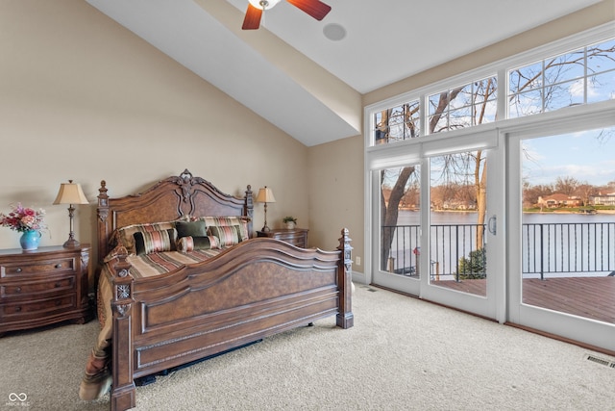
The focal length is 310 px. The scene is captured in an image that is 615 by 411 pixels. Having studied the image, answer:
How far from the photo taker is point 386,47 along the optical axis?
3609 mm

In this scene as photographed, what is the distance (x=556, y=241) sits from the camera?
3.05m

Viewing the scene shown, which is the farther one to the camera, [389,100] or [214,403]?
[389,100]

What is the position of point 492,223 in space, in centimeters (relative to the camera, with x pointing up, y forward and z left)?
(-19, 328, -196)

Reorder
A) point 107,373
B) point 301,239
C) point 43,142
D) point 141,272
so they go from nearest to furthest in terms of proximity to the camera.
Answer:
point 107,373, point 141,272, point 43,142, point 301,239

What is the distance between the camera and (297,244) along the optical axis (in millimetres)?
4992

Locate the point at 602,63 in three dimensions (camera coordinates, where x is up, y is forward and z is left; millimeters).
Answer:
(1220, 2646, -2526)

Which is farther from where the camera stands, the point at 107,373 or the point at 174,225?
the point at 174,225

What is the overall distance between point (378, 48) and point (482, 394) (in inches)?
138

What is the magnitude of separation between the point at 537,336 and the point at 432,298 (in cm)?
114

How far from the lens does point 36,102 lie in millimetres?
3479

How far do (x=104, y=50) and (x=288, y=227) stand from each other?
3466mm

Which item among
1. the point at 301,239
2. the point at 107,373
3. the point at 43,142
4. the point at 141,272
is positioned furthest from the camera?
the point at 301,239

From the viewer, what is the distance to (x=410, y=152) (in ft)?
13.4

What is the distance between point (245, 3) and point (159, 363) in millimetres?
3573

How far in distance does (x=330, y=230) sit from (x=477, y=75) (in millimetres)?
3018

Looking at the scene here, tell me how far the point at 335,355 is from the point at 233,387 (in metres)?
0.86

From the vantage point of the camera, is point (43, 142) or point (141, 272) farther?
point (43, 142)

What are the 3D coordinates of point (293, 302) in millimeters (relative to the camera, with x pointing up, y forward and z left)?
(-873, 2775, 125)

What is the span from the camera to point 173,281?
2.12 metres

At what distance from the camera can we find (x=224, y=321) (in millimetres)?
2350

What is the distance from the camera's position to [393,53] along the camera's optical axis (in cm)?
368

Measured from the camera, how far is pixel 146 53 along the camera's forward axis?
416 cm
